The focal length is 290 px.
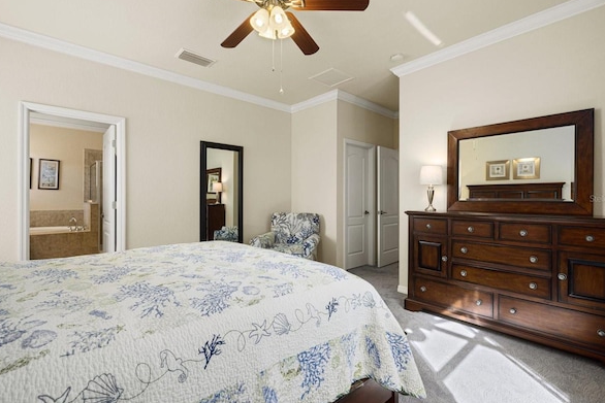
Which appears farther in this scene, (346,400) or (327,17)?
(327,17)

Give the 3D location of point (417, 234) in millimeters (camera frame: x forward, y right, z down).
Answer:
(3032, 1180, 338)

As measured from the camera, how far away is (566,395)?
1.78m

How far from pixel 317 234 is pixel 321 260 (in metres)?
0.50

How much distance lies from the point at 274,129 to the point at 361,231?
2.23 meters

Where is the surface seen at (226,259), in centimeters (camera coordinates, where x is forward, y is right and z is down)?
(180, -47, 35)

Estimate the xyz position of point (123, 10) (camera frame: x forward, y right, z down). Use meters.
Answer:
(2.43, -1.51, -1.61)

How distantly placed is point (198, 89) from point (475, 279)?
3.88 meters

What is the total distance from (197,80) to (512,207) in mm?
3878

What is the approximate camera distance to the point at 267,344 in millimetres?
1014

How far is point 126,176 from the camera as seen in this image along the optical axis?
334 cm

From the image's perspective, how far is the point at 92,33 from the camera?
108 inches

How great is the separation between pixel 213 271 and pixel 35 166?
578 centimetres

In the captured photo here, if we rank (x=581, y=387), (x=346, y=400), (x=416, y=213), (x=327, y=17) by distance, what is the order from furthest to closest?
(x=416, y=213), (x=327, y=17), (x=581, y=387), (x=346, y=400)

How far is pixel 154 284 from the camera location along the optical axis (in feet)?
4.18

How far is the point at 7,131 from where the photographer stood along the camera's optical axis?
8.81 feet

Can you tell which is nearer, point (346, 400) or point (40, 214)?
point (346, 400)

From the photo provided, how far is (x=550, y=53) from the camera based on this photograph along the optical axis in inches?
102

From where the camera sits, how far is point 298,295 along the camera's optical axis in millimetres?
1198

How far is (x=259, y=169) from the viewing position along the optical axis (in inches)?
180

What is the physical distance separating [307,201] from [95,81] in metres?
3.13

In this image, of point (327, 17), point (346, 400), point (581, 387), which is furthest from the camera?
point (327, 17)

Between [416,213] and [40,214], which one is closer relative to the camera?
[416,213]
